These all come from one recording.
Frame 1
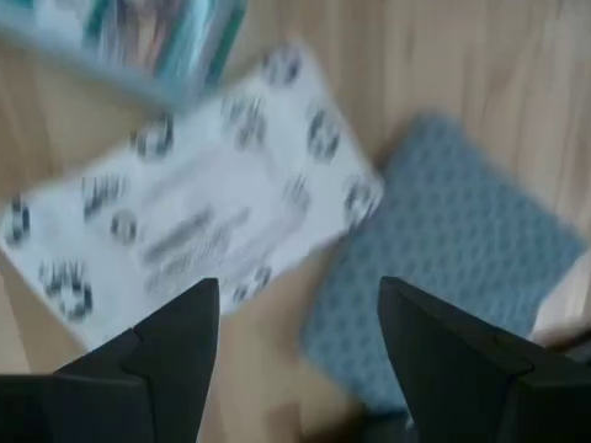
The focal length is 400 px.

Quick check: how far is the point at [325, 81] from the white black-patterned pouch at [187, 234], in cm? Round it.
about 14 cm
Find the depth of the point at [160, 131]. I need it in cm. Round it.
about 19 cm
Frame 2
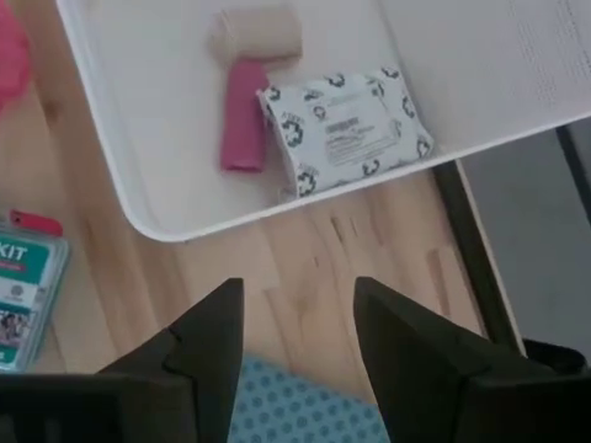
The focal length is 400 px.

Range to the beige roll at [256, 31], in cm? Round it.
about 41 cm
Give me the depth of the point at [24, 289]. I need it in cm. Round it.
about 30 cm
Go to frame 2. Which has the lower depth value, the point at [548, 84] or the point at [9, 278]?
the point at [9, 278]
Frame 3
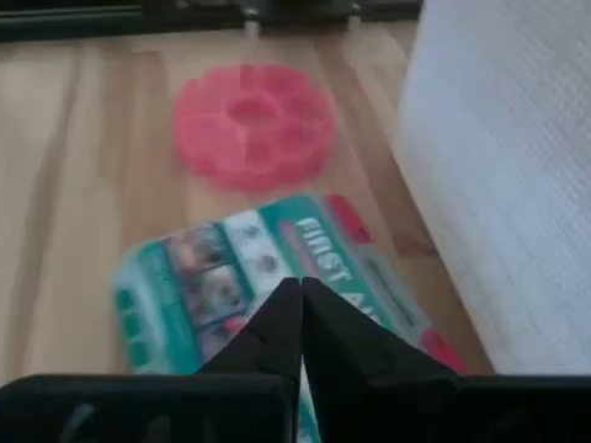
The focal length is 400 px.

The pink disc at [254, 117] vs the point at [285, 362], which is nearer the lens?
the point at [285, 362]
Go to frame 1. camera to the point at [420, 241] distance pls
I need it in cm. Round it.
about 30 cm
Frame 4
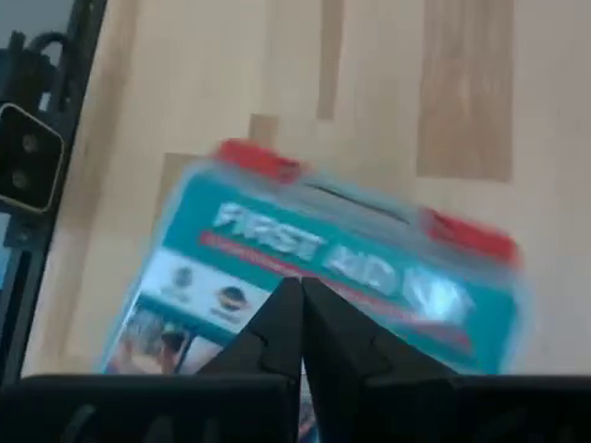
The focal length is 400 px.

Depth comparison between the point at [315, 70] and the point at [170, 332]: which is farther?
the point at [315, 70]
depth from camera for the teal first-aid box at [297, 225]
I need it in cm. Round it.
about 20 cm
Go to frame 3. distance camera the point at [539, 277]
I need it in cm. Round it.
about 20 cm
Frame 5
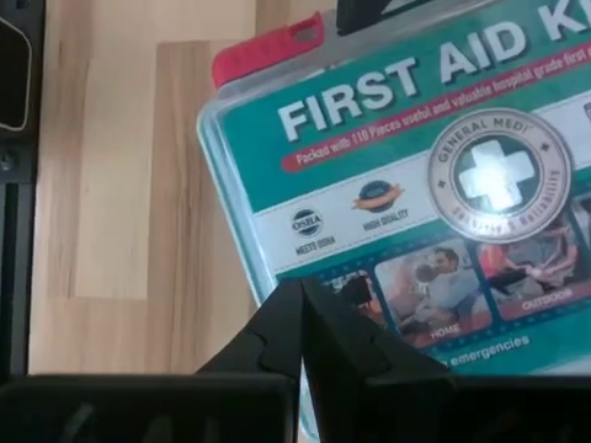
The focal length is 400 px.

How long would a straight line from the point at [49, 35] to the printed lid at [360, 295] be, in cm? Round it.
about 18 cm
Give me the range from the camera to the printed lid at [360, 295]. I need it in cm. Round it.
about 11 cm
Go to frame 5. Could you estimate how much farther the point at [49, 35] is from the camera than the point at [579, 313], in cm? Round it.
about 6 cm
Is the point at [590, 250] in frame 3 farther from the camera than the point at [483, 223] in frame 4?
no
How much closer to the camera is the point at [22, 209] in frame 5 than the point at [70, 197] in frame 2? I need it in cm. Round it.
20 cm
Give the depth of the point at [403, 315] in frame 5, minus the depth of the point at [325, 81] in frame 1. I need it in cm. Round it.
-15 cm
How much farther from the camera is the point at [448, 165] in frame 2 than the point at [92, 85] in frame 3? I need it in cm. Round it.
16 cm
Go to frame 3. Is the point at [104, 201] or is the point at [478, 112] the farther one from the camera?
the point at [104, 201]
